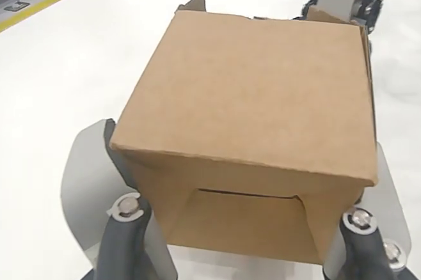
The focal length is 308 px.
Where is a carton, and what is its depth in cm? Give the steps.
Position in the image: (249, 99)
Opposite edges: (116, 123), (376, 148)
Apparent size = √((376 − 116)² + (148 − 123)²) = 261 px
Actual size ≈ 8.2 cm
Depth = focal length × actual size ÷ apparent size = 308 × 8.2 ÷ 261 = 9.7 cm
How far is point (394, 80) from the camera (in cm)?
31.2
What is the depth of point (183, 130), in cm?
9.4
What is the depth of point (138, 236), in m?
0.08
